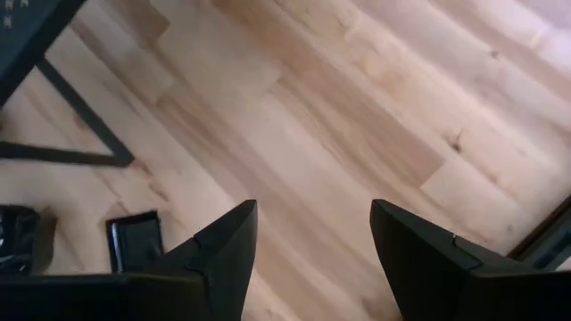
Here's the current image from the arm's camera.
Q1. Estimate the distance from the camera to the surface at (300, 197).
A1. Approx. 27.9 cm

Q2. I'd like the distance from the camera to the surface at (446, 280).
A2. Approx. 6.3 cm

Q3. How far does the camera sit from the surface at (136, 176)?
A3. Approx. 31.4 cm

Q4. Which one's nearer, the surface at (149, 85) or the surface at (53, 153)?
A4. The surface at (53, 153)

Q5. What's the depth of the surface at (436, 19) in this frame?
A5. Approx. 26.5 cm

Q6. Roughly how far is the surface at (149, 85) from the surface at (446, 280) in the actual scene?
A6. Approx. 33.8 cm

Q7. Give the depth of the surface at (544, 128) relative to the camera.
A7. Approx. 24.1 cm

